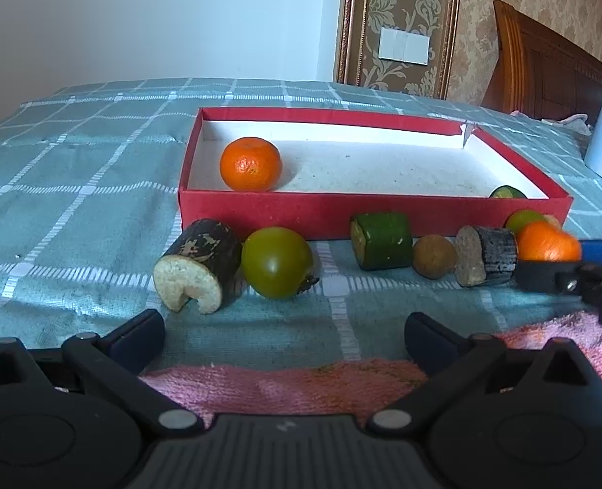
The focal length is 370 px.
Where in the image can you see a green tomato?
[277, 269]

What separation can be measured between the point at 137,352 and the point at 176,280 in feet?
0.15

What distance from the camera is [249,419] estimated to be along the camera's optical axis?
0.06 meters

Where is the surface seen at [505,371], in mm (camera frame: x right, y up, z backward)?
(56, -35, -85)

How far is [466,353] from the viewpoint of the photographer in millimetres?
87

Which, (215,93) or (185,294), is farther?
(215,93)

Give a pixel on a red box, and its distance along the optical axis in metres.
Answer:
(344, 210), 0.209 metres

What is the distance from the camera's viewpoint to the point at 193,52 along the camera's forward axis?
2.599 feet

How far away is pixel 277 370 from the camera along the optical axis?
0.14 meters

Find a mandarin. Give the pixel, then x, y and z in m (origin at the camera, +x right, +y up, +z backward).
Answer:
(251, 163), at (-0.033, 0.054, -0.239)

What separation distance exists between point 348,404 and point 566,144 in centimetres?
76.7

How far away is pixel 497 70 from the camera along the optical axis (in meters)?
1.03

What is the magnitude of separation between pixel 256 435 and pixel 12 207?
27.5 centimetres

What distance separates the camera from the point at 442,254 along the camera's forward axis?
7.52 inches

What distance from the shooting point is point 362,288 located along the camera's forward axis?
0.19 metres

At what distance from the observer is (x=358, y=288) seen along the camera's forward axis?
0.618 ft

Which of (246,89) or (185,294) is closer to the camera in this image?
(185,294)

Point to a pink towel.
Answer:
(295, 386)

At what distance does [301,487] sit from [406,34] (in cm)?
107.0

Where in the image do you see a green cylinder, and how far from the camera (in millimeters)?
(382,240), 190 millimeters

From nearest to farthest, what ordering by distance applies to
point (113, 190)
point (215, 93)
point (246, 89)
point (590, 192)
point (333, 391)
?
point (333, 391)
point (113, 190)
point (590, 192)
point (215, 93)
point (246, 89)

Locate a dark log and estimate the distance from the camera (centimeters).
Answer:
(197, 266), 14.8 centimeters

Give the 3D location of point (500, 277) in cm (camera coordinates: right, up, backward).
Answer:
(11.3, -2.0, -18.5)
